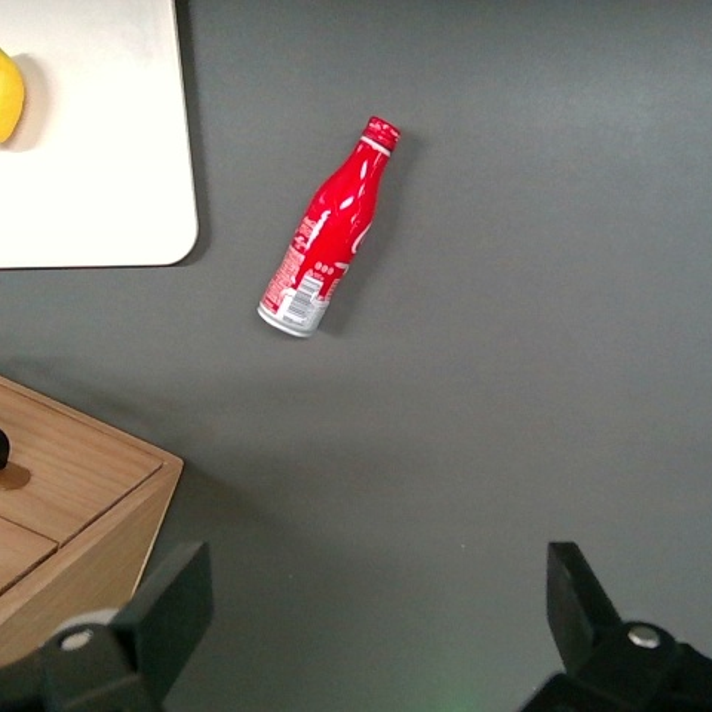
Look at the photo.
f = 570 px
How far does the coke bottle extend at its longest, in inches? Reply in plain English.

7.3 inches or so.

Grasp planning: width of the coke bottle, in inches? Reply in plain English.

Something like 2.0 inches.

Which is closest to the camera between the cream tray and the wooden drawer cabinet? Reply in plain English.

The wooden drawer cabinet is closest.

